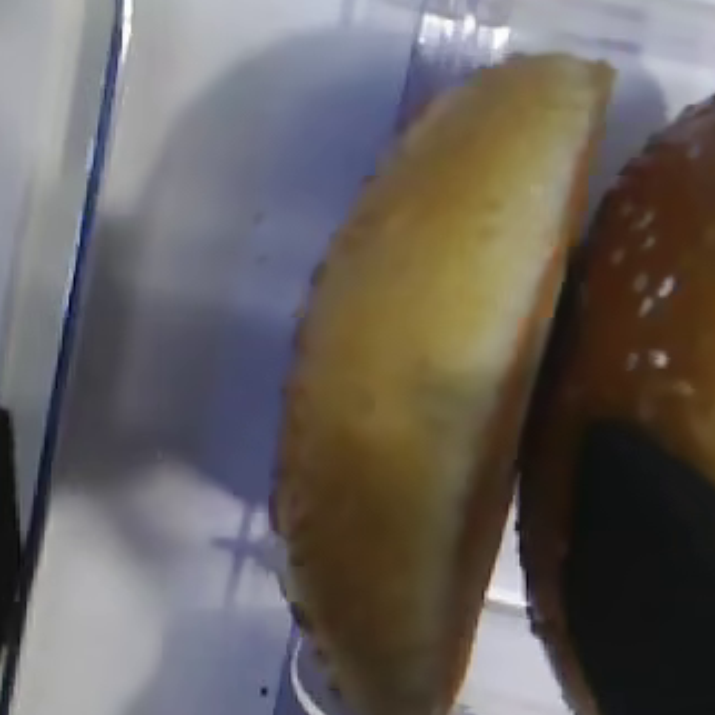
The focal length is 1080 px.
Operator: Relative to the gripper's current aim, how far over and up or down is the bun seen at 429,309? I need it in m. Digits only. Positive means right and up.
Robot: [0.01, 0.02]
